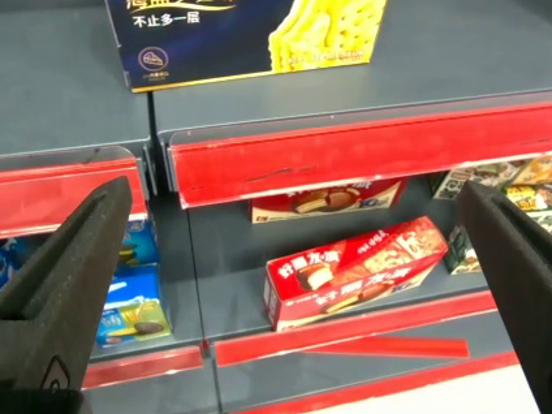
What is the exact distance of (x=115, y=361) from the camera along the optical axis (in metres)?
0.54

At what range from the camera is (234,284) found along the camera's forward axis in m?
0.60

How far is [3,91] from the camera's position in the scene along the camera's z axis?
0.28 metres

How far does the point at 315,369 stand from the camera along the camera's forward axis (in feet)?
2.92

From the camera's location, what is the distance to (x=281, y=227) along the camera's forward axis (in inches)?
25.58

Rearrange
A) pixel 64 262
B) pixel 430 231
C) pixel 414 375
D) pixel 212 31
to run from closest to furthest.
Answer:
pixel 64 262, pixel 212 31, pixel 430 231, pixel 414 375

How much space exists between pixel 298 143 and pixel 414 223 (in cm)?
34.8

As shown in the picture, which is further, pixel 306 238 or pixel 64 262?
pixel 306 238

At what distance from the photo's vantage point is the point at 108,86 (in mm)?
285

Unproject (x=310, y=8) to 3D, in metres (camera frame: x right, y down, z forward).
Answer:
(0.019, -0.110, 0.233)

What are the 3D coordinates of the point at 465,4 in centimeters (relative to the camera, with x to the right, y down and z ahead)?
(14.1, -15.2, 31.7)

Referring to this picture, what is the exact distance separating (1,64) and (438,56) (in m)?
0.30

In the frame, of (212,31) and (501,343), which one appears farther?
(501,343)

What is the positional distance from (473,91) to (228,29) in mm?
155

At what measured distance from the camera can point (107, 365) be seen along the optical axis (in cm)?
53.6

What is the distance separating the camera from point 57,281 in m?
0.08

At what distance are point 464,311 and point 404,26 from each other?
47.1cm

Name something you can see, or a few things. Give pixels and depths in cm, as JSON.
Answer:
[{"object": "dark biscuit box", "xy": [242, 24], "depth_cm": 23.1}]
